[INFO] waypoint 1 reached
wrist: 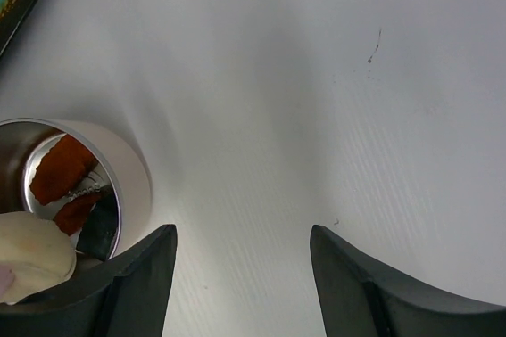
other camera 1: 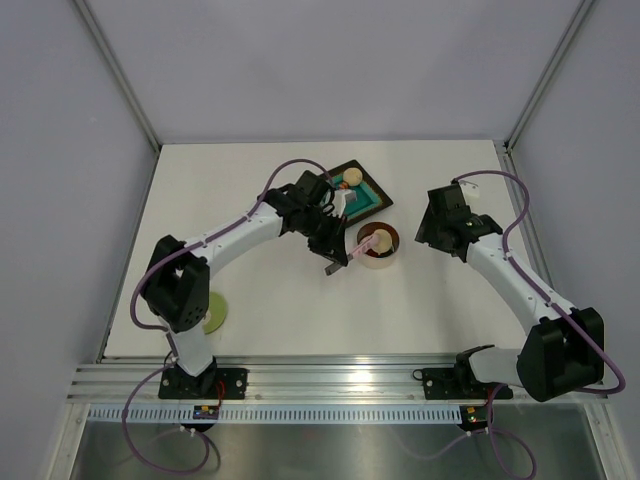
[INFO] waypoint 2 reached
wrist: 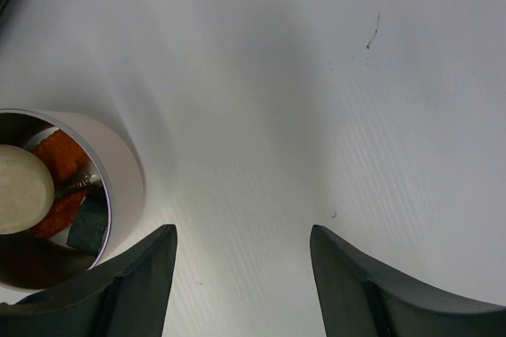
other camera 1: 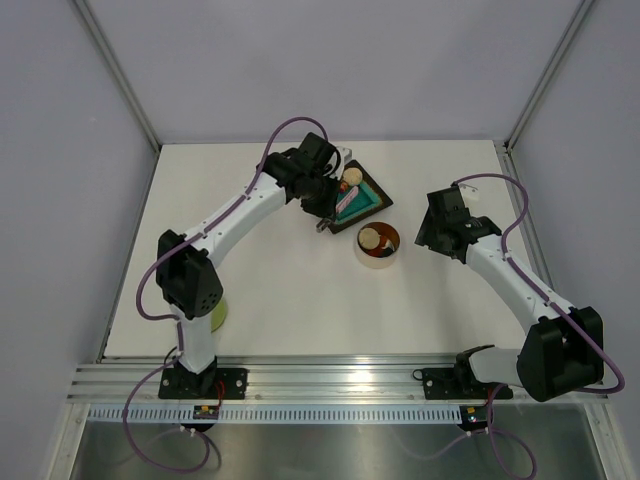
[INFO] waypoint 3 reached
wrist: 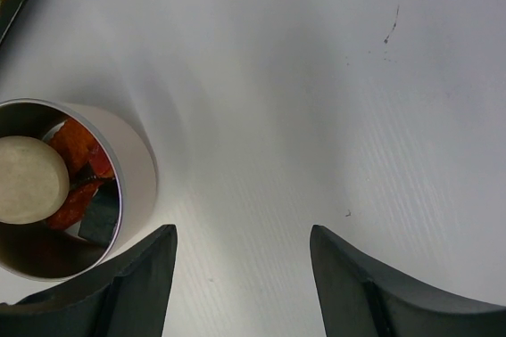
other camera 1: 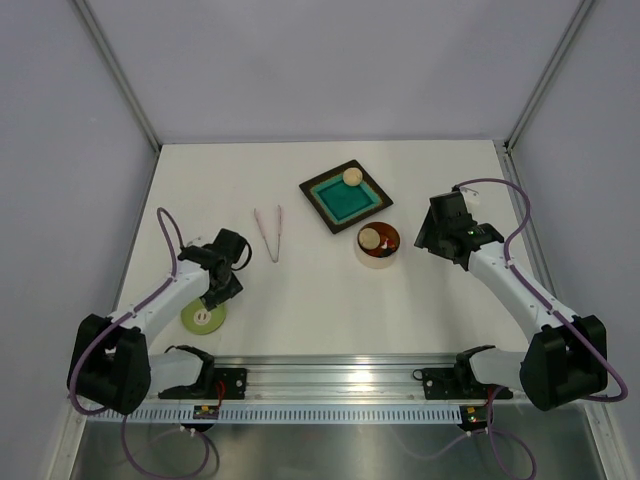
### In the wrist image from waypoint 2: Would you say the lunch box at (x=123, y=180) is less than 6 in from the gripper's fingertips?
yep

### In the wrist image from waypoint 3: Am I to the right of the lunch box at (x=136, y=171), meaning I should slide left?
yep

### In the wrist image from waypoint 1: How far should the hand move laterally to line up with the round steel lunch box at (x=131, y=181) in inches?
3.0 to the left

